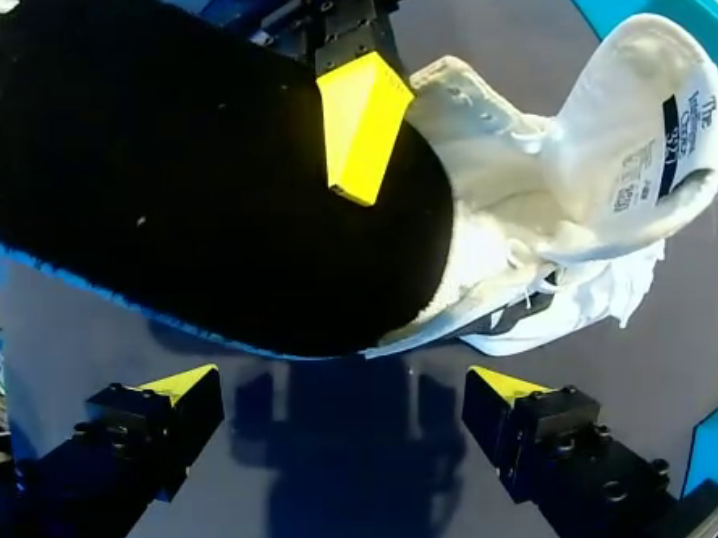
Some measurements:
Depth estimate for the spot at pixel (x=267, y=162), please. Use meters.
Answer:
0.071 meters.
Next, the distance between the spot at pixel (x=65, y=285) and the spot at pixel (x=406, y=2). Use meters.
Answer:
0.399 meters.
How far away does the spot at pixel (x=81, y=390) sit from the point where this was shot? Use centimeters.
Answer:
17.7 centimeters.
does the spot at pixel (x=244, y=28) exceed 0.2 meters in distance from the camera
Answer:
No.
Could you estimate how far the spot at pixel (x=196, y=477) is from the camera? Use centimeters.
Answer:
17.0 centimeters.
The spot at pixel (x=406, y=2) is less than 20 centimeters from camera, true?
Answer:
No.
